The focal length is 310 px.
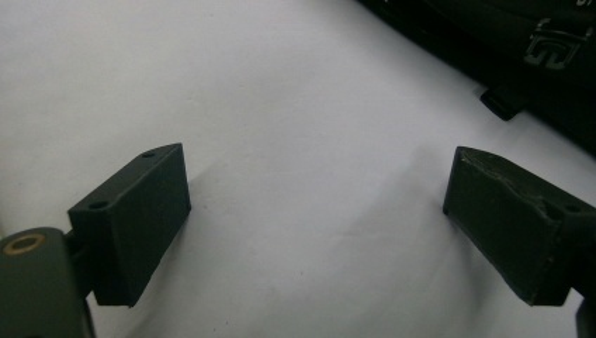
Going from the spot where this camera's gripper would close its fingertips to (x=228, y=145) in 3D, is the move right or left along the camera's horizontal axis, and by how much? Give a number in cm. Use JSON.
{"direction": "left", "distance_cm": 3.5}

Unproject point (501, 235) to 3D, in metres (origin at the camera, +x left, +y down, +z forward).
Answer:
(-0.046, 0.015, 0.069)

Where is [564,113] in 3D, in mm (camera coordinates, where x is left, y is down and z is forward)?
(-100, -21, 114)

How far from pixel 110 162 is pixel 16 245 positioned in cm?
5.5

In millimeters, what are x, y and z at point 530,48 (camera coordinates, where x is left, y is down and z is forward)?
(-82, -43, 107)

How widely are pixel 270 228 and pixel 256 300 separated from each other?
0.021 m

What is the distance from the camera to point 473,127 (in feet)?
0.383

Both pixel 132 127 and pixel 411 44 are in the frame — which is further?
pixel 411 44

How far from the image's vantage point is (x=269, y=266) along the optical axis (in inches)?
3.62

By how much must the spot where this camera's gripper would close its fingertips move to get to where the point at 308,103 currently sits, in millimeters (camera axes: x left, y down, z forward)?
(6, -27, 7)

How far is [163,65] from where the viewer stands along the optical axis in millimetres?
125

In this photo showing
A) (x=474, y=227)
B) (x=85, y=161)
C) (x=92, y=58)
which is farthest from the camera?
(x=92, y=58)

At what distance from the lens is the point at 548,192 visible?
0.063m

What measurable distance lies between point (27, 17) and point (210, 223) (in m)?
0.130

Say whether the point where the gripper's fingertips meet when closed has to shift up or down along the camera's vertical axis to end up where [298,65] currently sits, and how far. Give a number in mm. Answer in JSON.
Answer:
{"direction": "up", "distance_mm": 45}

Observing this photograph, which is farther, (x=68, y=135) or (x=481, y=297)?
(x=68, y=135)

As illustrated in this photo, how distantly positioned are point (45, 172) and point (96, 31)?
68mm

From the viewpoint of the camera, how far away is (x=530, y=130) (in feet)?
0.384

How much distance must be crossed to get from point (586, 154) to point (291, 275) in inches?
4.65

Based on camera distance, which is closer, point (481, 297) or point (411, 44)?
point (481, 297)

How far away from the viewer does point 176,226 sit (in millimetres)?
84

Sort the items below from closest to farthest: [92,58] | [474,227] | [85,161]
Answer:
[474,227]
[85,161]
[92,58]

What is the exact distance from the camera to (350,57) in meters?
0.130

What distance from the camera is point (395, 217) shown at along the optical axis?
0.327ft

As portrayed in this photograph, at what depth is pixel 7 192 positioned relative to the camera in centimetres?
10.0

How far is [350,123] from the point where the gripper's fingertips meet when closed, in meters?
0.022

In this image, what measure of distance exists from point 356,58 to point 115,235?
0.111 meters
